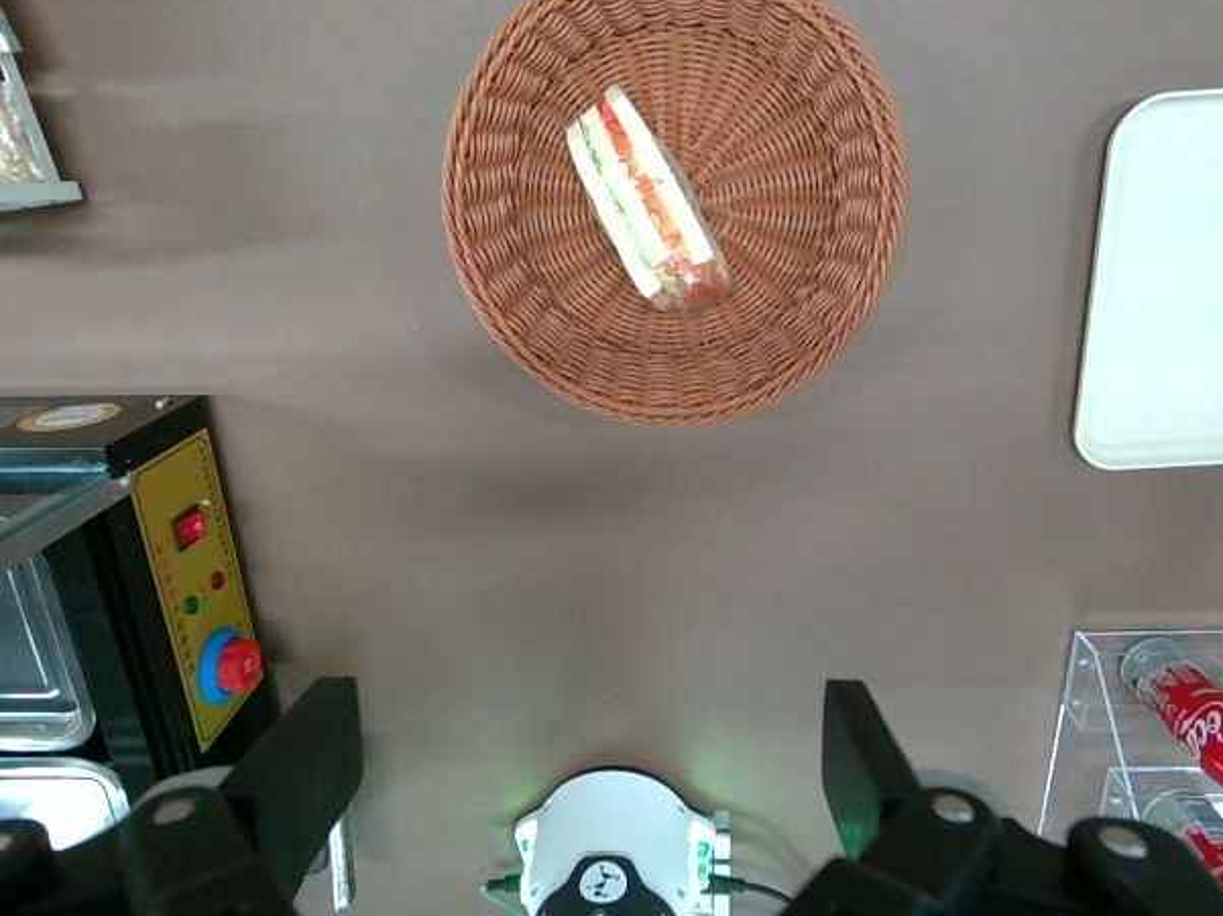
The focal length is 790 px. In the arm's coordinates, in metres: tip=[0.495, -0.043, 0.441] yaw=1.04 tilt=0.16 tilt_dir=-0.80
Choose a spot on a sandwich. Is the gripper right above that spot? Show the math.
Sandwich: at (648, 200)
Going straight down, the gripper lands at: (660, 325)
Gap right in the picture ~ -0.005 m
Gap up in the picture ~ 0.089 m
Picture right, in the arm's axes = (cos(yaw), sin(yaw)) = (cos(1.04), sin(1.04)) = (0.506, 0.862)
Picture up, in the arm's axes = (-sin(yaw), cos(yaw)) = (-0.862, 0.506)
Move = gap right * picture right + gap up * picture up = -0.005 * (0.506, 0.862) + 0.089 * (-0.862, 0.506) = (-0.079, 0.041) m
Target = tip + move = (0.495, -0.043) + (-0.079, 0.041) = (0.416, -0.002) m
Distance to move = sqrt((-0.079)**2 + 0.041**2) = 0.089 m
Lined up (within 0.02 m)? 0.089 >= 0.02, so no
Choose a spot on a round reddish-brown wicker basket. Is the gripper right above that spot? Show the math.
Round reddish-brown wicker basket: at (812, 265)
Going straight down, the gripper lands at: (660, 325)
Gap right in the picture ~ 0.105 m
Gap up in the picture ~ 0.043 m
Picture right, in the arm's axes = (cos(yaw), sin(yaw)) = (cos(1.04), sin(1.04)) = (0.506, 0.862)
Picture up, in the arm's axes = (-sin(yaw), cos(yaw)) = (-0.862, 0.506)
Move = gap right * picture right + gap up * picture up = 0.105 * (0.506, 0.862) + 0.043 * (-0.862, 0.506) = (0.016, 0.112) m
Target = tip + move = (0.495, -0.043) + (0.016, 0.112) = (0.511, 0.069) m
Distance to move = sqrt(0.016**2 + 0.112**2) = 0.113 m
Lined up (within 0.02 m)? 0.113 >= 0.02, so no
